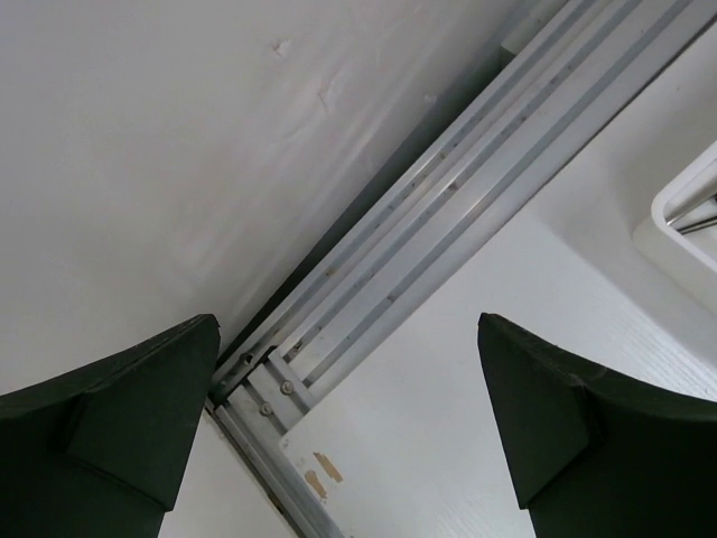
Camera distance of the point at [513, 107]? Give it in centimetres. 37.9 cm
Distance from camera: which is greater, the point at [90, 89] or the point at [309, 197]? The point at [309, 197]
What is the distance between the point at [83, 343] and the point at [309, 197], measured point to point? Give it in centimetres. 19.2 cm
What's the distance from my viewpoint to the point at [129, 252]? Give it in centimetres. 25.3 cm
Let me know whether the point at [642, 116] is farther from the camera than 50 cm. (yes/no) No
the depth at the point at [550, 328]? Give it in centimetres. 33.0 cm
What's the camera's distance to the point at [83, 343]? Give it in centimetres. 28.3 cm
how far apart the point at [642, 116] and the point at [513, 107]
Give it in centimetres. 9.8 cm
